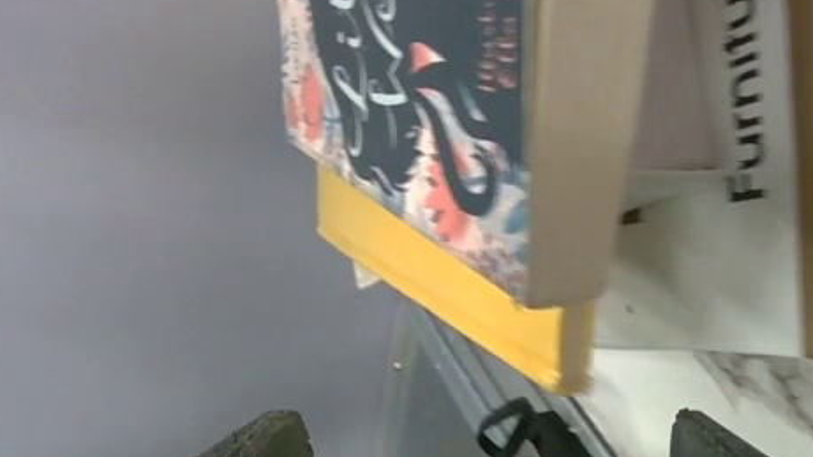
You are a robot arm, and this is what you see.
Which side of the fingers is the yellow book at [538, 339] on, and how far over? 0.012 meters to the right.
How far forward, along the gripper's axis, is the yellow book at [538, 339] from the tips of the jaws? I'd say 0.049 meters.
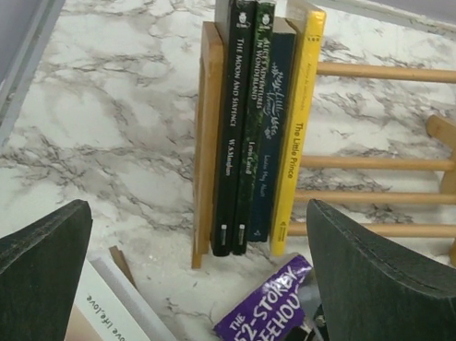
Which side of the fingers is the yellow book on, and how far over? 0.073 meters to the right.
How far forward, along the gripper's axis, is the yellow book from the tips of the jaws? I'd say 0.178 meters.
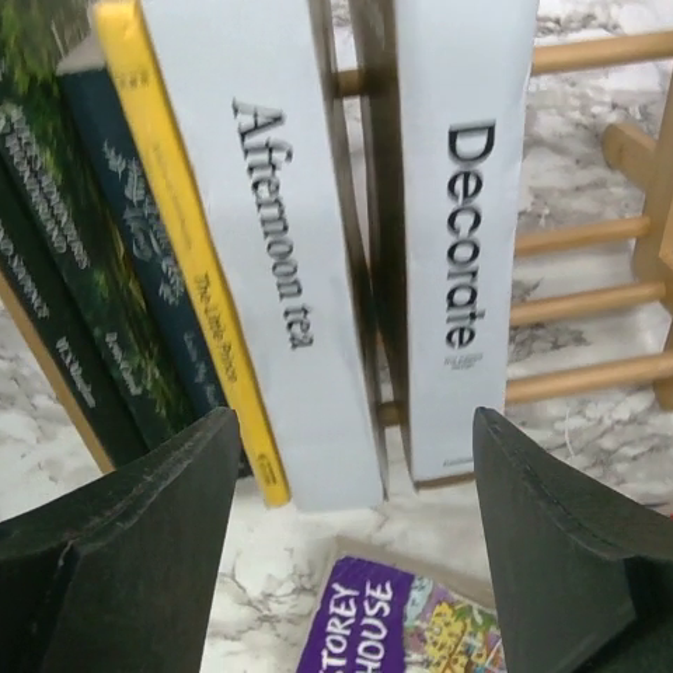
Which side of the fingers is the yellow book at [145, 122] on, and how far over? 0.061 meters to the left.
How far forward, along the gripper's axis, is the yellow book at [145, 122] from the tips of the jaws? I'd say 0.078 meters.
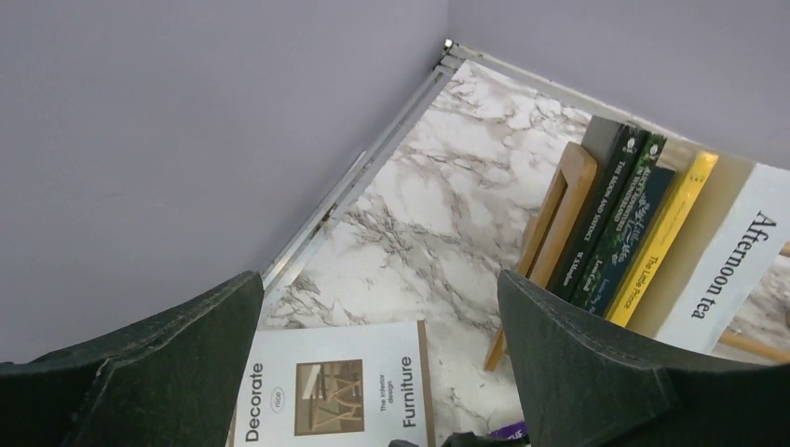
Which side of the fingers is the yellow book on, and how far over? 0.221 meters to the right.
How far forward, along the gripper's axis, is the yellow book from the tips of the jaws? I'd say 0.130 meters.
